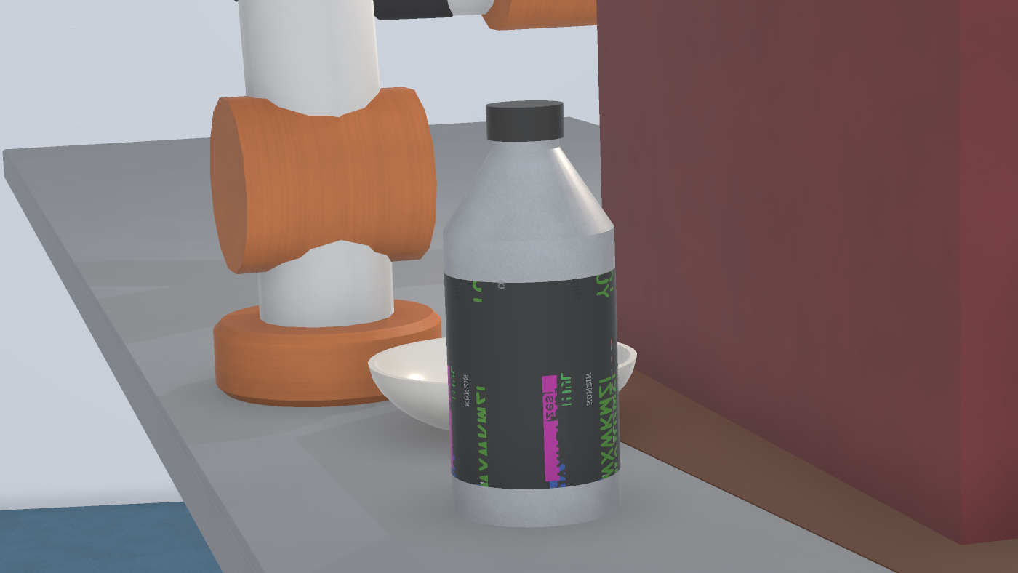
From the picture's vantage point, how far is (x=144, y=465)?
13.660ft

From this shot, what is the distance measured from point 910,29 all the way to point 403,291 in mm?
635

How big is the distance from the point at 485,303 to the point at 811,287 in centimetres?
15.4

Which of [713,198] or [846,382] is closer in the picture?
[846,382]

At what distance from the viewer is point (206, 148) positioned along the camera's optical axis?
7.690ft

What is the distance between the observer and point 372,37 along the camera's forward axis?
117.9 centimetres

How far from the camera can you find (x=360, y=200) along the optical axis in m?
1.153

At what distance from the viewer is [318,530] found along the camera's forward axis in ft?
3.056

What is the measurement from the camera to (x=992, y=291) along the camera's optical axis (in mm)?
868

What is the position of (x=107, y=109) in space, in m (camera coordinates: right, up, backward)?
(-0.672, 0.297, -4.061)

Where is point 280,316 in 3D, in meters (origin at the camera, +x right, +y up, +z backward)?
(-0.111, -0.015, -1.175)

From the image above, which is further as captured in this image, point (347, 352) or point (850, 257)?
point (347, 352)

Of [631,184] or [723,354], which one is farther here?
[631,184]

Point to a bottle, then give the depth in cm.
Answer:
(531, 333), 91.3 cm

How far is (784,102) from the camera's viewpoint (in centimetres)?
100.5

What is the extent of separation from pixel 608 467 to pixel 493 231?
0.104m

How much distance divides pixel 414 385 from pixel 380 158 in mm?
147

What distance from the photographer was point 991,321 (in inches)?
34.26
